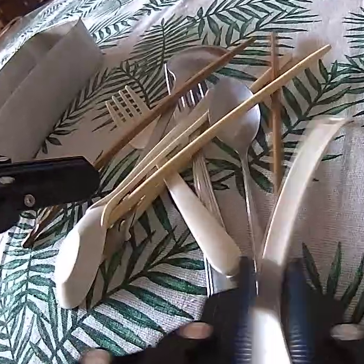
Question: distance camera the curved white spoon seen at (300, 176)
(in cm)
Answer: Around 13.2 centimetres.

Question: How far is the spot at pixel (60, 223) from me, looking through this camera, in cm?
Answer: Somewhere near 20.7 centimetres.

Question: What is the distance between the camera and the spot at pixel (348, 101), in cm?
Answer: 16.1 centimetres.

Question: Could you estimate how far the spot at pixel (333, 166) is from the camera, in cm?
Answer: Around 14.3 centimetres.

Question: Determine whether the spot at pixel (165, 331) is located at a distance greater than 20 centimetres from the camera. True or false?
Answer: false

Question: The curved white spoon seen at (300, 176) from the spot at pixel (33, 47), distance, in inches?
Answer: It's about 14.4 inches.

